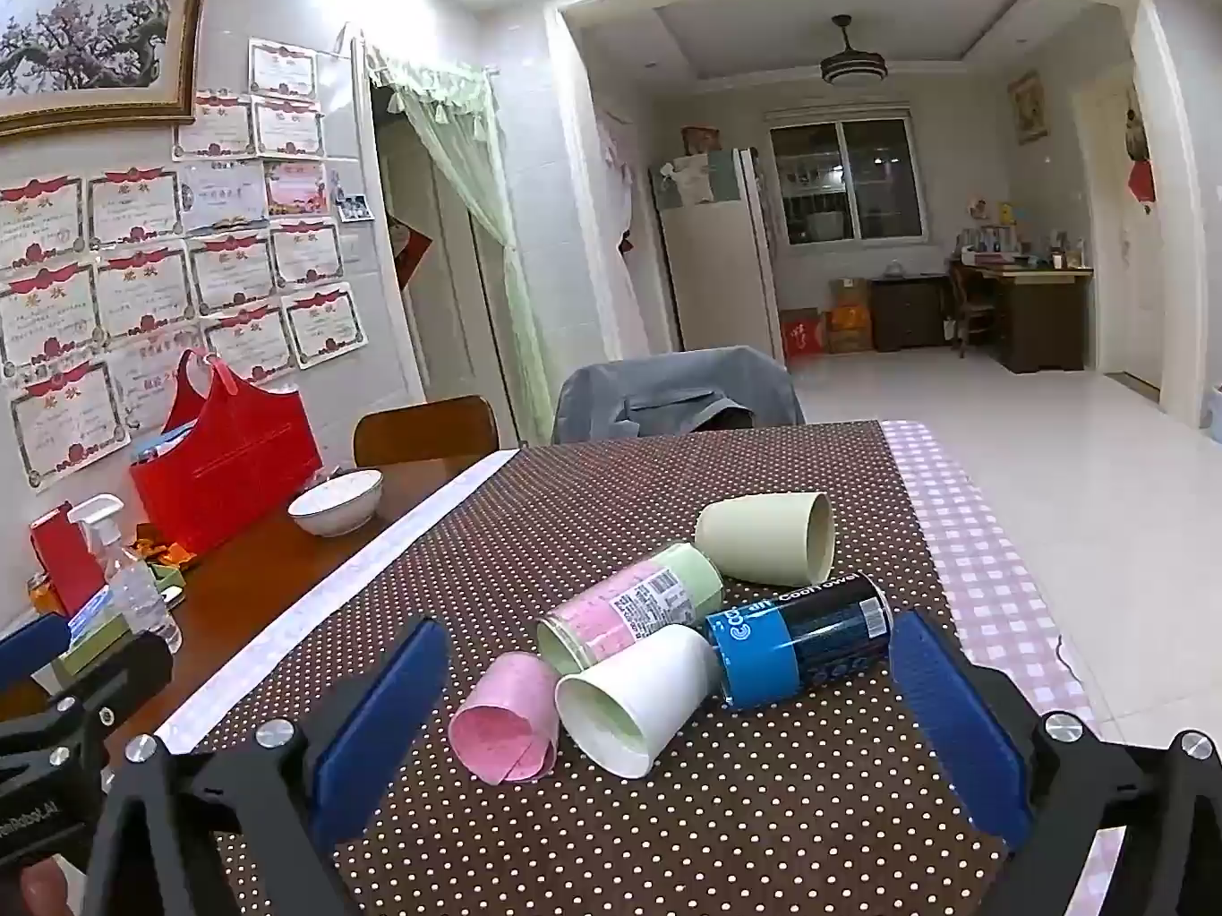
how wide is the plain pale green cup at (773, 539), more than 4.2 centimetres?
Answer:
Yes.
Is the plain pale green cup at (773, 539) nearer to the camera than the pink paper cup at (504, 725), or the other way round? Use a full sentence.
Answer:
Weighing the pink paper cup at (504, 725) against the plain pale green cup at (773, 539) for camera distance, the nearer is the pink paper cup.
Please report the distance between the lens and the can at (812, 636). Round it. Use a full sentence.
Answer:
The can at (812, 636) appears at a camera distance of 0.31 metres.
